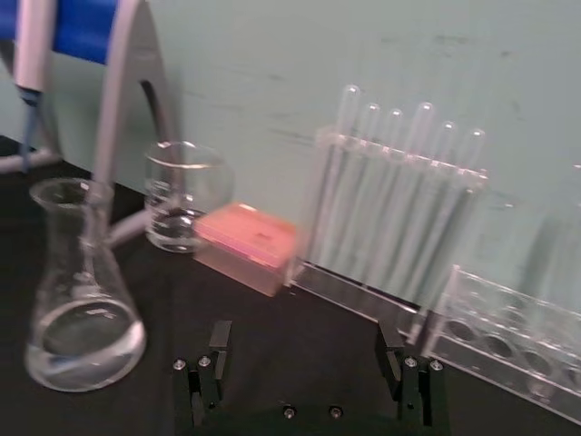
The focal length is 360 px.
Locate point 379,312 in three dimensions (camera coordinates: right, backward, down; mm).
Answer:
(104, -406, 108)

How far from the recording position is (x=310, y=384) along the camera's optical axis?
31.1 centimetres

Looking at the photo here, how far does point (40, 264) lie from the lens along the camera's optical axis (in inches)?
15.12

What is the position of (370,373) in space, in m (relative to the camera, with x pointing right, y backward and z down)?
(0.077, -0.331, 0.145)

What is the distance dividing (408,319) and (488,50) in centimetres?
28.1

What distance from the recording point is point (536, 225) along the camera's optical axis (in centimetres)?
35.0

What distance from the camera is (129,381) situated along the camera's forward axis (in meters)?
0.283

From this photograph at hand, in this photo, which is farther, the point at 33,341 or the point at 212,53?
the point at 212,53

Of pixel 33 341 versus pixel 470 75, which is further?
pixel 470 75

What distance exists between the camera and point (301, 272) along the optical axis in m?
0.447

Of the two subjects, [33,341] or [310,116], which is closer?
[33,341]

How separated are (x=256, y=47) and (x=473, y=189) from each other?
11.13 inches

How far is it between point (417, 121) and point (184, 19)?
31.0 cm

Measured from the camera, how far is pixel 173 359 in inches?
12.16

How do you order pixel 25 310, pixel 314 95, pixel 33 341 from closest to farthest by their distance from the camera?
pixel 33 341, pixel 25 310, pixel 314 95

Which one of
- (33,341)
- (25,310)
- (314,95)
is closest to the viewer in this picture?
(33,341)

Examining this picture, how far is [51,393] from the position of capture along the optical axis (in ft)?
0.871

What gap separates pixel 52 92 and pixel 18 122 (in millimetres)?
136

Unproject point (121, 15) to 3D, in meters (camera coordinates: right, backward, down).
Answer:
(-0.168, -0.357, -0.204)

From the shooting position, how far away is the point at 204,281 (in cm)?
41.0

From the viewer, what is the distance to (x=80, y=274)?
0.246 metres

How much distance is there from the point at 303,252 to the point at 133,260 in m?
0.203

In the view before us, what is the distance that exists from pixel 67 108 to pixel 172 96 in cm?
23.3
